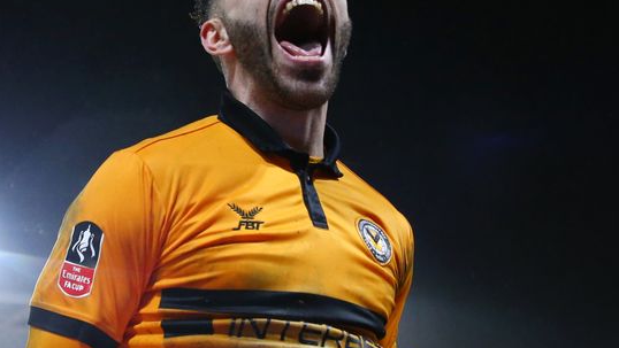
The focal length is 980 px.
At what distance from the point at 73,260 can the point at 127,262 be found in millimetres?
111

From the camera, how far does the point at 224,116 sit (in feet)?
7.97

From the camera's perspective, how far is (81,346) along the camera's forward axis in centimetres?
196

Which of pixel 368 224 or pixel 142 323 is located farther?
pixel 368 224

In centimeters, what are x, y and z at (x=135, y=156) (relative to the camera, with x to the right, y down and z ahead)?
(-38, -4, 212)

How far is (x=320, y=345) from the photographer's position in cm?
208

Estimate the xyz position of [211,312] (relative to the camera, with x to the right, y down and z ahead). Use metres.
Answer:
(-0.20, 0.29, 2.02)

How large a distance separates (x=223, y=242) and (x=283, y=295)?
0.17 m

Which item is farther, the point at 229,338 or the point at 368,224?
the point at 368,224

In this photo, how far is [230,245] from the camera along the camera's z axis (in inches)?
81.9

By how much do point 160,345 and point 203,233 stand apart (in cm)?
25

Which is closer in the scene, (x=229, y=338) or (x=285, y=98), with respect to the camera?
(x=229, y=338)

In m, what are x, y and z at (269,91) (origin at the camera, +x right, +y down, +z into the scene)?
(-0.10, -0.21, 2.43)

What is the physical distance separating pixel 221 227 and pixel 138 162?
0.23 m

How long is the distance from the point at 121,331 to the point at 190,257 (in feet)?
0.69

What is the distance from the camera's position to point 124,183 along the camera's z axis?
206 centimetres

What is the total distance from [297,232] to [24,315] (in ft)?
165

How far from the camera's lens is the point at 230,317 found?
2.02 meters

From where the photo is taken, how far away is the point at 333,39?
8.40 ft

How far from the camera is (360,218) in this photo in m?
2.44

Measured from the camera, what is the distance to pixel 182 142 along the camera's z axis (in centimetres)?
224
